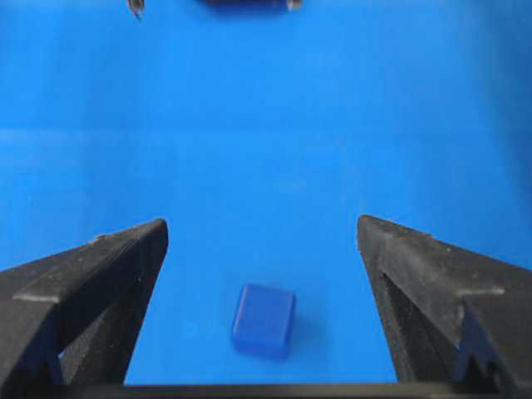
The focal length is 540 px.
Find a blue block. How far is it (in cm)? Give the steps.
Pixel: (264, 312)
Endpoints: (257, 355), (270, 288)
Size in the image = √((270 - 257)² + (355 - 288)²) = 68 px
True size ≈ 4.9 cm
Depth = focal length × true size / size in the image = 540 × 4.9 / 68 = 38.9 cm
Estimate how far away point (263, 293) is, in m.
0.388
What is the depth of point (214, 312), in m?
0.425
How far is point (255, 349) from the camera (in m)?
0.385
